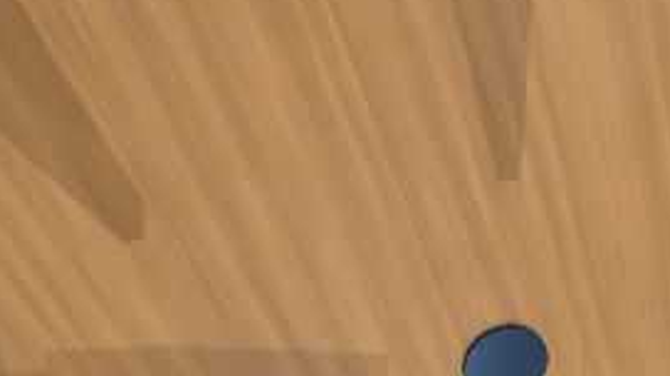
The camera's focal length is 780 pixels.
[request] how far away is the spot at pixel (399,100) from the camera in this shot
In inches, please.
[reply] 7.0 inches
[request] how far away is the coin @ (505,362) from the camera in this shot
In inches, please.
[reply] 7.9 inches
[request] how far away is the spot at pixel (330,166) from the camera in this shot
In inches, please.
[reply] 7.1 inches
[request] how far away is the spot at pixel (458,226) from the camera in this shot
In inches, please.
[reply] 7.4 inches
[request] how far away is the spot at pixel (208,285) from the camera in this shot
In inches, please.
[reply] 7.4 inches
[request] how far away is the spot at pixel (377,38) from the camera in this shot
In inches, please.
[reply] 6.8 inches
